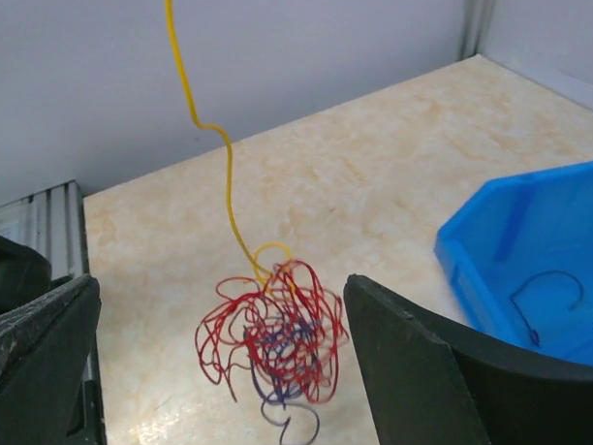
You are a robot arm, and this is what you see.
Depth-wise, along the approach, the blue bin at (542,242) lies in front of the fingers by 17.0 cm.
To line up with the blue bin at (542,242), the gripper must shift right.
